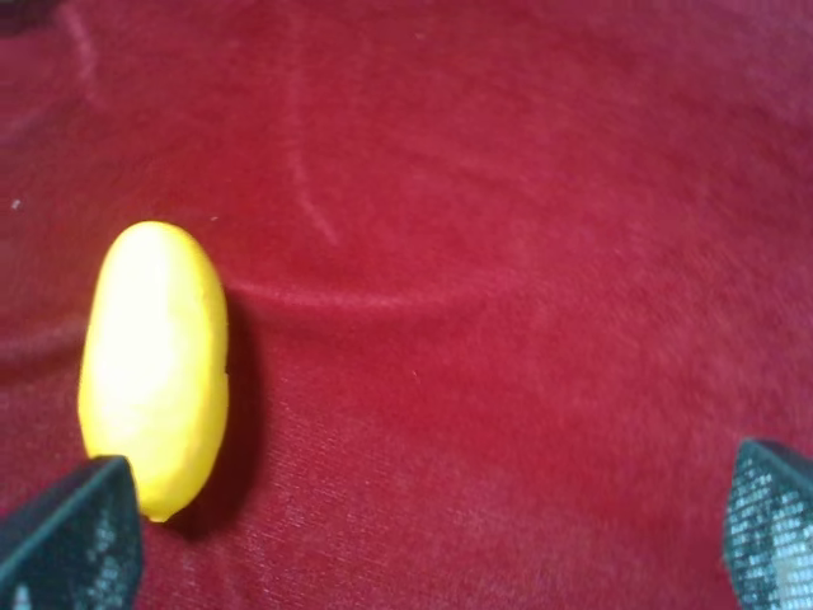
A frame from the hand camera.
end effector to the yellow fruit @ column 156, row 362 axial - 0.17 metres
left or right the yellow fruit @ column 156, row 362 - left
